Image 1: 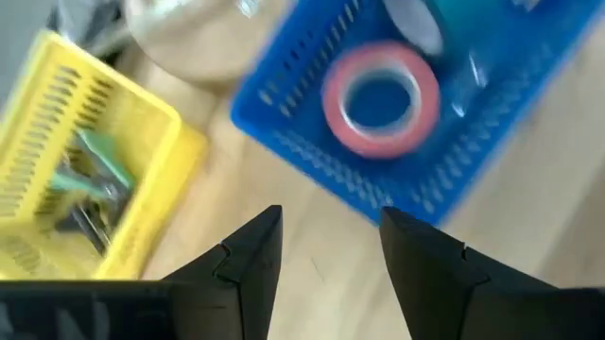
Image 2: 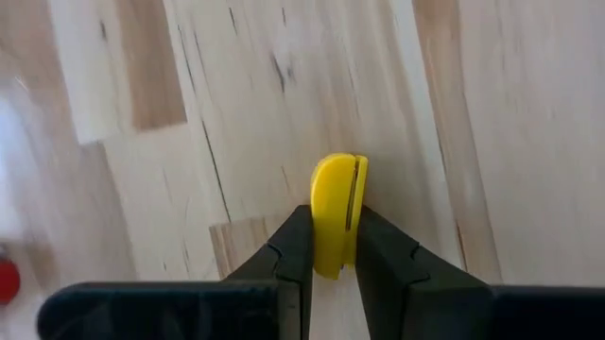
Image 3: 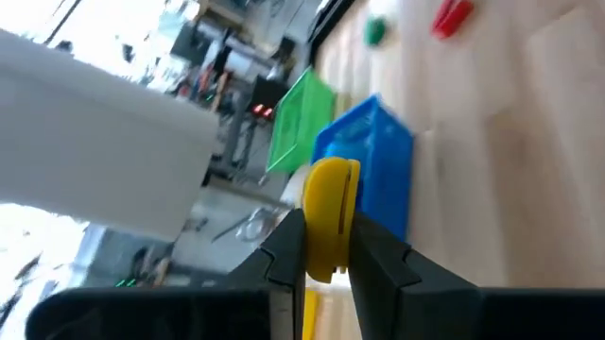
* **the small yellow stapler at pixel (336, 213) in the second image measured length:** 3.8 cm
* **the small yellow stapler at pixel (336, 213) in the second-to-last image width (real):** 1.5 cm
